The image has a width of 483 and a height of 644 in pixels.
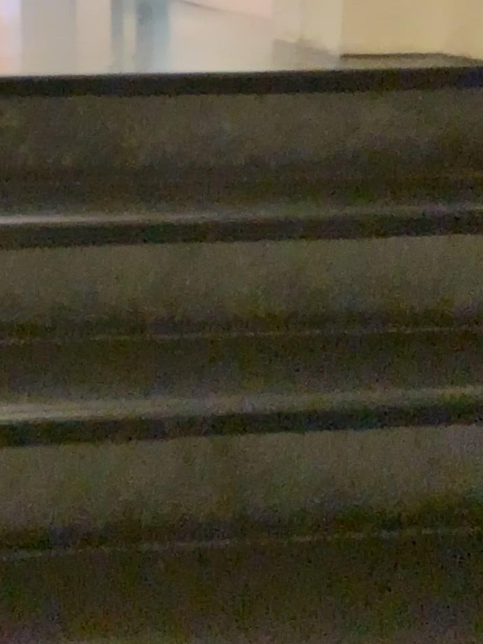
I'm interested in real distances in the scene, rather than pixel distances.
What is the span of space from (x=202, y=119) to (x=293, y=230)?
12.2 inches

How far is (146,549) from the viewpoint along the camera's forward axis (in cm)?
126

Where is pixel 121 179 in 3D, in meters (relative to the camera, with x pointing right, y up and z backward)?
(-0.18, 0.22, -1.63)

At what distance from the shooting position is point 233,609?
1.19 meters

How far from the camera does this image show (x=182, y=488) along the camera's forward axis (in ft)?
4.15

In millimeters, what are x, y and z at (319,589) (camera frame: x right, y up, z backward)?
(84, -295, -1235)

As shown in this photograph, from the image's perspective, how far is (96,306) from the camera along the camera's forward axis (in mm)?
1457

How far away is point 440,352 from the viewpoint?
1512mm

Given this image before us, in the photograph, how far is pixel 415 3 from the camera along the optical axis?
6.35ft

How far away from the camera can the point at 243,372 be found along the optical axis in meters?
1.43

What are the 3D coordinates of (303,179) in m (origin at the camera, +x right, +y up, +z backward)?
(0.10, 0.22, -1.70)

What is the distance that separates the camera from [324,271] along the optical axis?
1500mm

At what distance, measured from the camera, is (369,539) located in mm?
1315
